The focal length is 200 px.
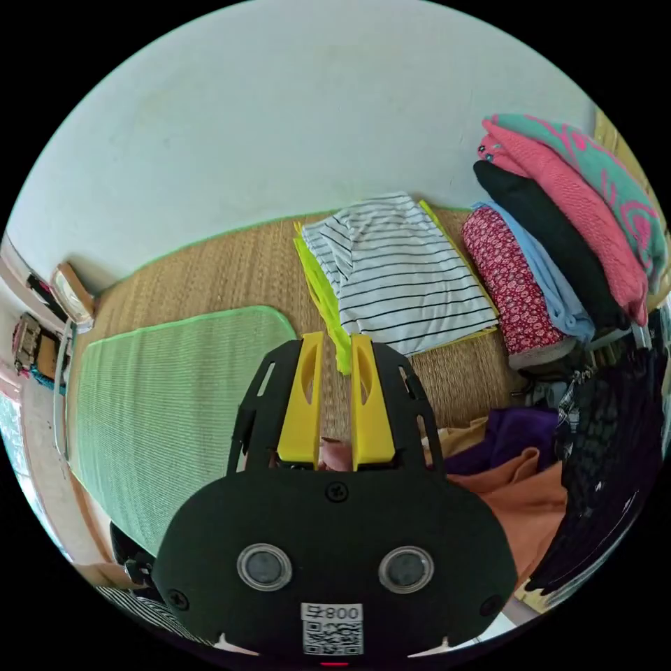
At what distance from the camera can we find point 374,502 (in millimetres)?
42

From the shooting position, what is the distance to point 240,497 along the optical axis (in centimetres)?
4.1

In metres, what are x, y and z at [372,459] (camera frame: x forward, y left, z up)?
(0.059, -0.013, -0.040)

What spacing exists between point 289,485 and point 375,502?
24 millimetres

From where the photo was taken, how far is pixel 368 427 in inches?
2.67

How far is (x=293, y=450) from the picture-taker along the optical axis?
0.060 meters

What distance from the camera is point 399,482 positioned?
0.046 m

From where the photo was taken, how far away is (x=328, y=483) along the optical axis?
4.7 centimetres

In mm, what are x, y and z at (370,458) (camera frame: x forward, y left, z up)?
(59, -13, -40)

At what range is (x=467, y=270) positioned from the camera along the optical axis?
31.0 centimetres

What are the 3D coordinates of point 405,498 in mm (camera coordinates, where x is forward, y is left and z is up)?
(42, -20, -44)

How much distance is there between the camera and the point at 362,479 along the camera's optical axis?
0.155 ft

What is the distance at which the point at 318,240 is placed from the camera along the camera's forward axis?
35.2 cm
